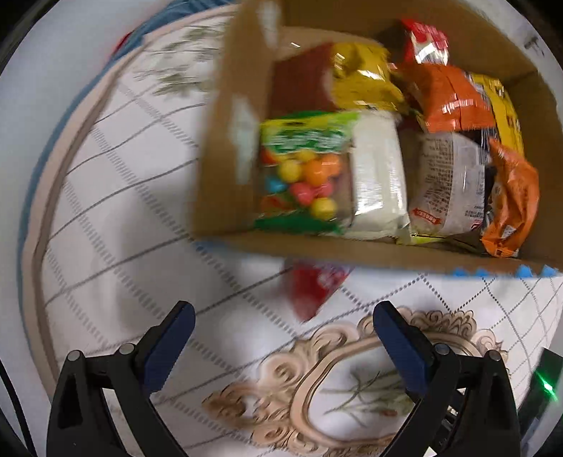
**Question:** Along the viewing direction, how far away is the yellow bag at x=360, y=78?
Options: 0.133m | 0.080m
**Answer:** 0.133m

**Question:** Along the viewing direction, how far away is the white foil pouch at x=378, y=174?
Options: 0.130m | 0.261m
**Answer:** 0.130m

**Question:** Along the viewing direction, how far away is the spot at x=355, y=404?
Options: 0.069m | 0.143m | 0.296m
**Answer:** 0.143m

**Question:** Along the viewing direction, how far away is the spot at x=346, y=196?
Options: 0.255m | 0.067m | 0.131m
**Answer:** 0.131m

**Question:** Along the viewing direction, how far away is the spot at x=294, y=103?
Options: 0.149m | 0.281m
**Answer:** 0.149m

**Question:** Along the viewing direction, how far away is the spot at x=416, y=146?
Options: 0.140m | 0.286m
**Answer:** 0.140m

